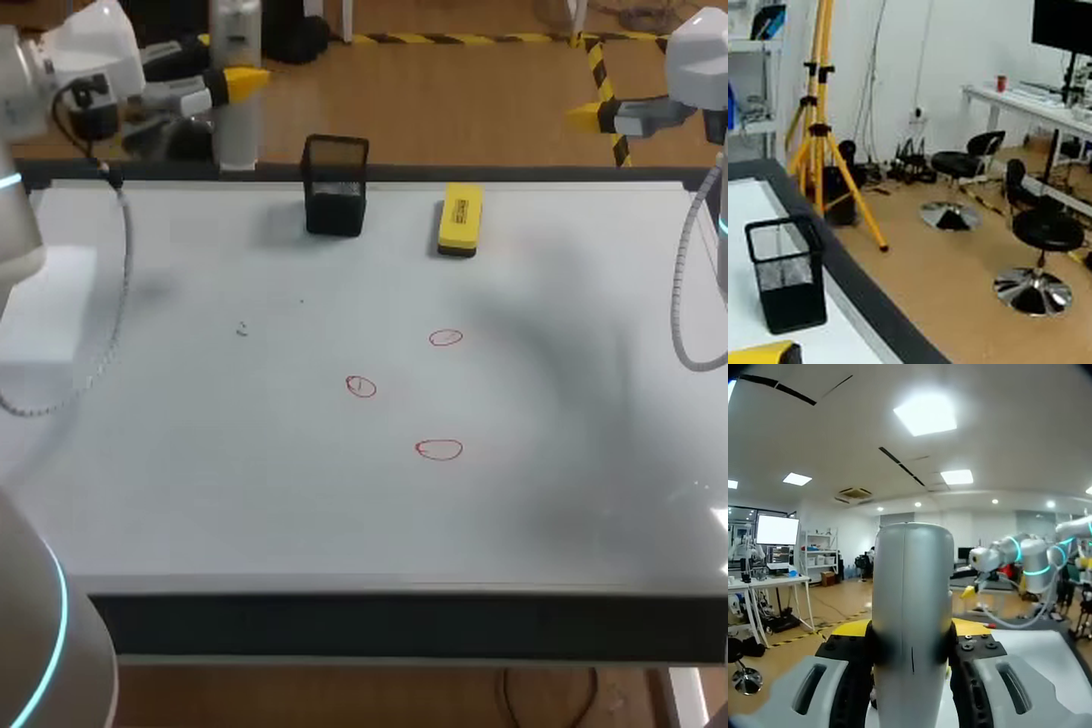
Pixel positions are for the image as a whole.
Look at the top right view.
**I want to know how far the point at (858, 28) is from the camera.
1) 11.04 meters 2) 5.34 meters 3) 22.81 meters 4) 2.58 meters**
4) 2.58 meters

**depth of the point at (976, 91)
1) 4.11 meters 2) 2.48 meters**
2) 2.48 meters

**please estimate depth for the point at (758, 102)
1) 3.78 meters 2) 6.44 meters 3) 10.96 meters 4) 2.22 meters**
4) 2.22 meters

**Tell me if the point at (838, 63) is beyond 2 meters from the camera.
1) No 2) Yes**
2) Yes

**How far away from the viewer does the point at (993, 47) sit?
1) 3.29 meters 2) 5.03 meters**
1) 3.29 meters

